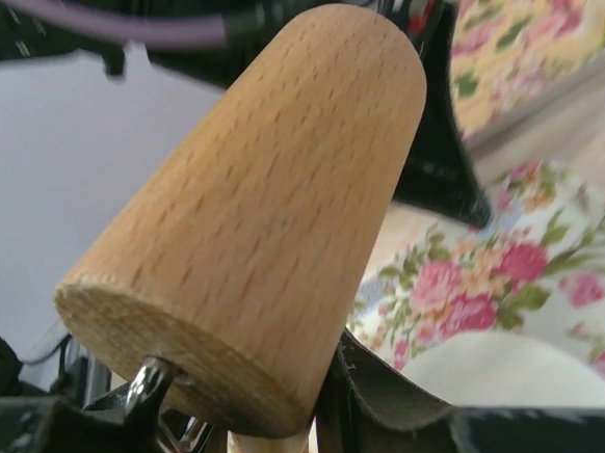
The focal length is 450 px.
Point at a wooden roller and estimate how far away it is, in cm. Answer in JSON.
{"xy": [209, 286], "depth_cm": 7.3}
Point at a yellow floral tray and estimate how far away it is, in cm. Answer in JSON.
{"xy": [531, 44], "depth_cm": 32.9}
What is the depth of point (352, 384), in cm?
8.2
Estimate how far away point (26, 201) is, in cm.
67.6
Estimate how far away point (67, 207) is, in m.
0.698
